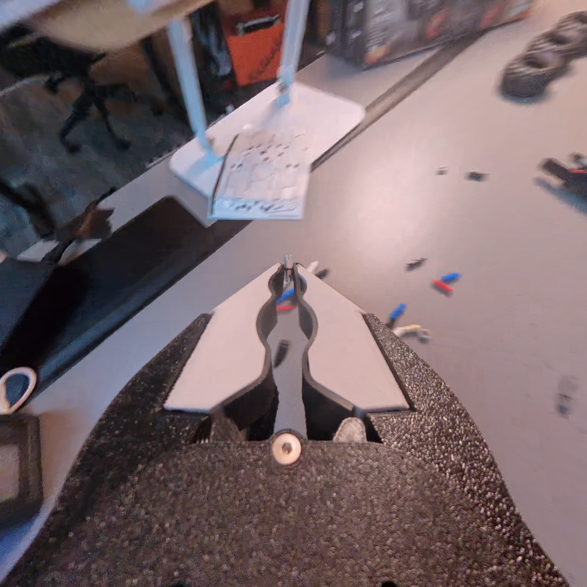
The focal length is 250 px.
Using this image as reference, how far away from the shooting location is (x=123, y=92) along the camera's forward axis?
161.5cm

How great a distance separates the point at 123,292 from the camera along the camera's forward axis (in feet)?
0.816

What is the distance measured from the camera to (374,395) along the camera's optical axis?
0.067 meters

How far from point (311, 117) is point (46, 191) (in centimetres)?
195.8

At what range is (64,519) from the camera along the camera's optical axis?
0.045 meters

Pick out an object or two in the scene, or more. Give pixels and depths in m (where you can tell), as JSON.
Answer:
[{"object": "white book stand", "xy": [333, 117], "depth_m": 0.322}, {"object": "desk", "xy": [444, 228], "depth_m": 0.234}, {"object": "connector pin", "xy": [287, 267]}]

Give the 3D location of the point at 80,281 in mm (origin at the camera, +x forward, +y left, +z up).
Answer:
(261, 226, 12)

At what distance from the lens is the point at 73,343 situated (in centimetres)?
23.0

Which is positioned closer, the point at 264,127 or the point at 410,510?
the point at 410,510

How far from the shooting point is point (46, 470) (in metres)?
0.186

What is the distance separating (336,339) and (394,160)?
0.276 m

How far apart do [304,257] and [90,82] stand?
2.123 metres

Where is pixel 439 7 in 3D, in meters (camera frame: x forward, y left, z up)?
(0.326, -0.194, 0.378)

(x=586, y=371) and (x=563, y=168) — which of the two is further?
(x=563, y=168)

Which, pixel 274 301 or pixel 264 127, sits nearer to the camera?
pixel 274 301

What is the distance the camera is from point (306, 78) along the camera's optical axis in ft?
1.237

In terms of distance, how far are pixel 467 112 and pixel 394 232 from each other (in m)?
0.204

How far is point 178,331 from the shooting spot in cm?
22.3
